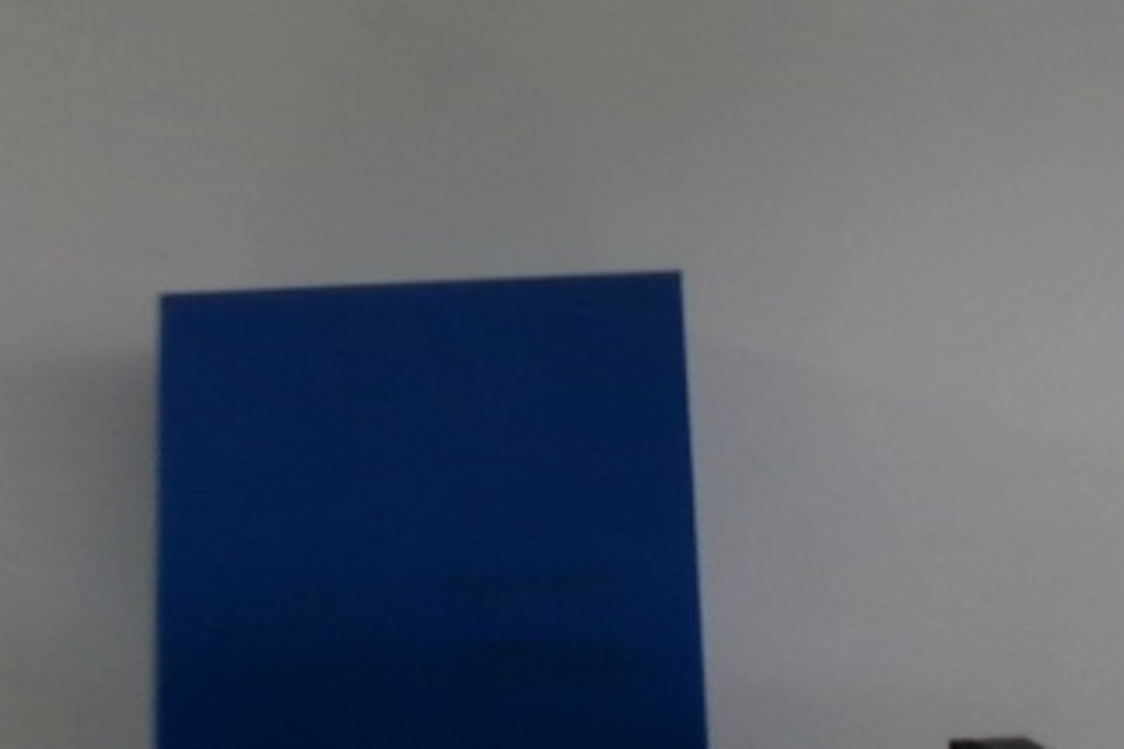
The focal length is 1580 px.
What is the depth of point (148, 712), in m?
0.186
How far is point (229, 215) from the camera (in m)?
0.192
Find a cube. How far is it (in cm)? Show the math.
Pixel: (428, 544)
Edges: (158, 566), (694, 543)
Size in the image = √((694 − 158)² + (566 − 543)²) = 536 px
Actual size ≈ 4.8 cm
Depth = focal length × actual size / size in the image = 1580 × 4.8 / 536 = 14.1 cm
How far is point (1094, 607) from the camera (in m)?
0.186
